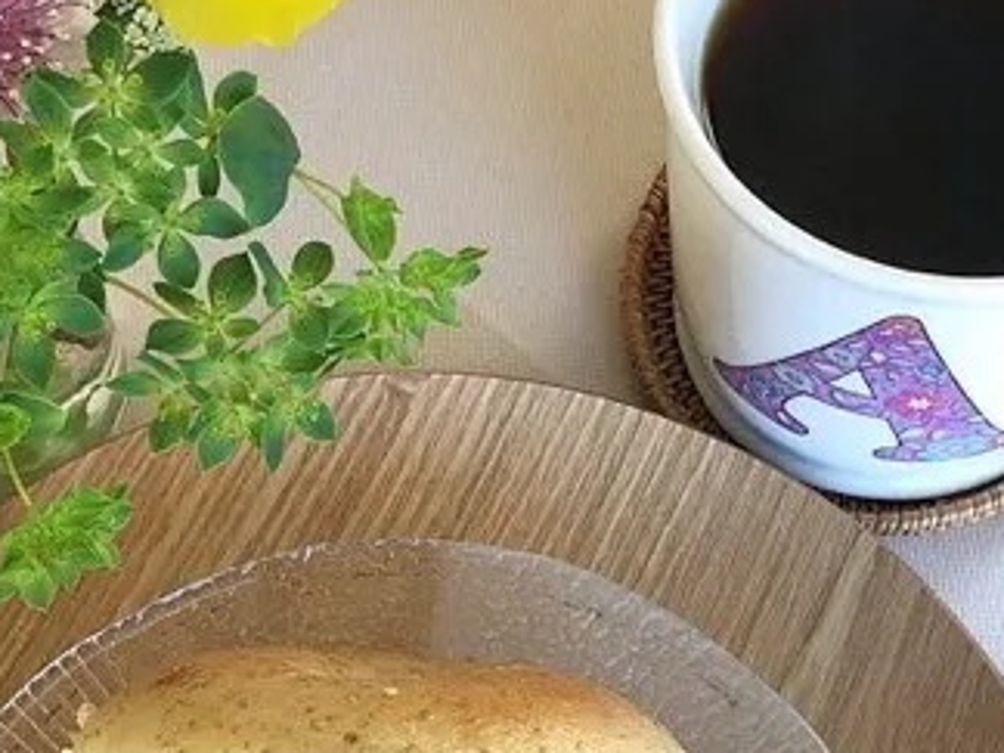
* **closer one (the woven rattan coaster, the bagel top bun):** The bagel top bun.
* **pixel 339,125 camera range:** 66.5 cm.
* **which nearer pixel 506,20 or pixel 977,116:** Pixel 977,116.
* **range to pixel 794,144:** 57.7 cm.
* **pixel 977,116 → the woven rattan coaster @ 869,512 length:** 8.4 cm.
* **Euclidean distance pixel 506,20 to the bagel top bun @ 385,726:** 19.1 cm.
